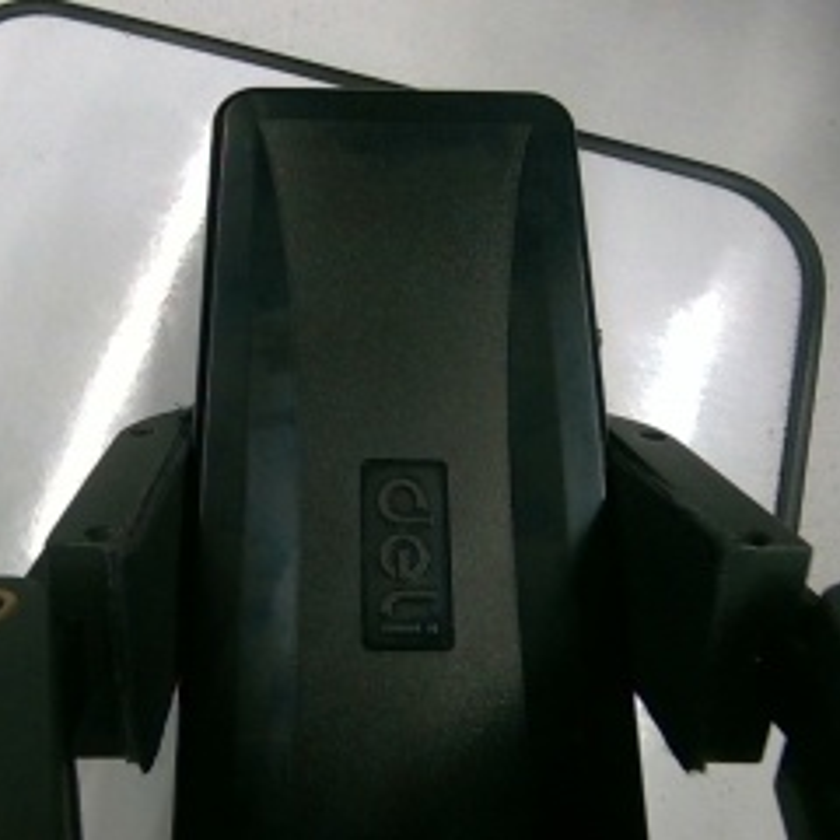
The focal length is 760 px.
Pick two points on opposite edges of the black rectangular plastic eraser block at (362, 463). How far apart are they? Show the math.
Real size ≈ 4.2 cm
Edges: (201, 463), (600, 463)
Apparent size = 600 - 201 = 399 px
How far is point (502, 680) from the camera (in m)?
0.07
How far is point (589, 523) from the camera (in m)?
0.08
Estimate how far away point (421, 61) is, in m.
0.14
